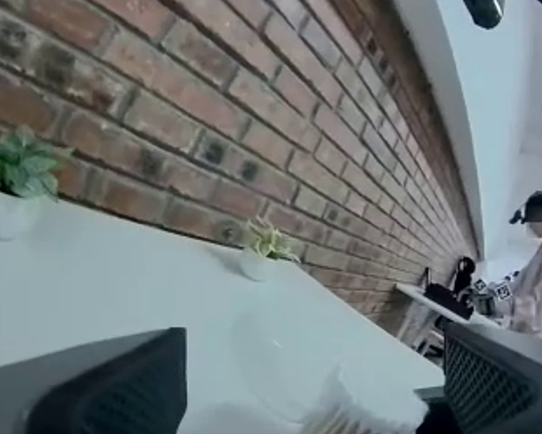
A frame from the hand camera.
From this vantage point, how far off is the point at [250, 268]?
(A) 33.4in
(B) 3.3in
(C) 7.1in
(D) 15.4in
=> (D)
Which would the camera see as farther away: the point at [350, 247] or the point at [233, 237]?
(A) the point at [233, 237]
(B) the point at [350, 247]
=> (B)
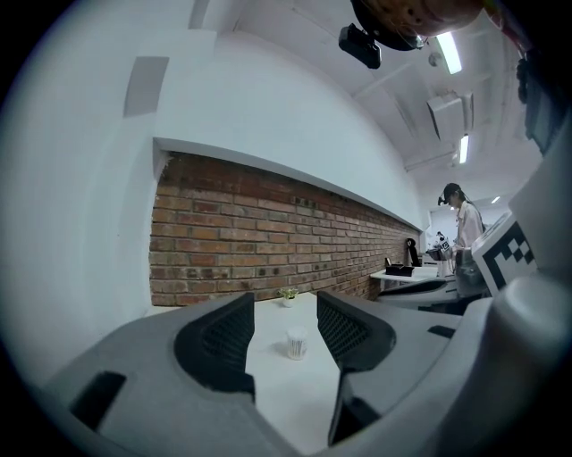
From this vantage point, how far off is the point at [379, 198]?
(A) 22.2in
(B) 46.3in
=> (B)
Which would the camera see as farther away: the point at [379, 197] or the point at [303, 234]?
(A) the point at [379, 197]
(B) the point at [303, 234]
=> (A)
